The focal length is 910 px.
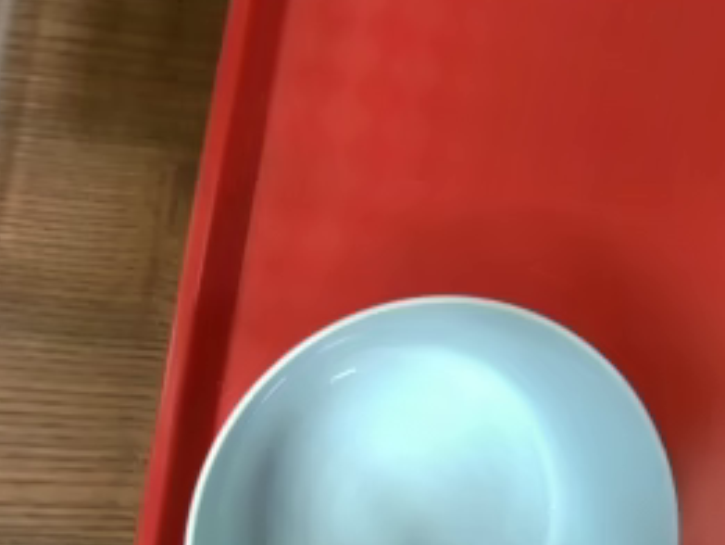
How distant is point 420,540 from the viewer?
0.816ft

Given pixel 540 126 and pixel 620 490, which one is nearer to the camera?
pixel 620 490

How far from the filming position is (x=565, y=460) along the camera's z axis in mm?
248

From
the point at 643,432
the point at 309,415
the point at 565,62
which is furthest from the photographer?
the point at 565,62

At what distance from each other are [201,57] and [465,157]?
0.254ft

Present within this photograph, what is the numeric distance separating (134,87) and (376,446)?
0.116 metres

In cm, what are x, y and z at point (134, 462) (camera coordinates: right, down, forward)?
(-6.0, 5.1, 24.2)

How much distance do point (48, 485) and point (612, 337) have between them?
163mm

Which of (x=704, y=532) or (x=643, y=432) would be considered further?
(x=704, y=532)

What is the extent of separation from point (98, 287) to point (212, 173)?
4.4cm

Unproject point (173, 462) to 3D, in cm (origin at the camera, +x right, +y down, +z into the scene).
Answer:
(-4.7, 4.8, 22.8)

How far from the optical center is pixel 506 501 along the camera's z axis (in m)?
0.254

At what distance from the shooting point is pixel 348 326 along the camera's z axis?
0.207 m

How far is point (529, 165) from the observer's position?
26.5cm

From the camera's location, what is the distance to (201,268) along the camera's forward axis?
0.234 meters

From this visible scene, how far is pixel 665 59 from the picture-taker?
27.5 cm

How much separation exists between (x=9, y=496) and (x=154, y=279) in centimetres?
6.6

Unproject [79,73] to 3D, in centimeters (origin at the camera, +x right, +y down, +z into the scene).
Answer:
(-7.3, -5.1, 24.5)

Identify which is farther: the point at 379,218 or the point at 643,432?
the point at 379,218

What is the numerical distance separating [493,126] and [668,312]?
0.078 m

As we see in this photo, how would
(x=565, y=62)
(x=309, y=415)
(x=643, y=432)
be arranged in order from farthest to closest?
(x=565, y=62), (x=309, y=415), (x=643, y=432)

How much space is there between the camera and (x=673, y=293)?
27.1 centimetres

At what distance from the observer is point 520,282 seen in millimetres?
262
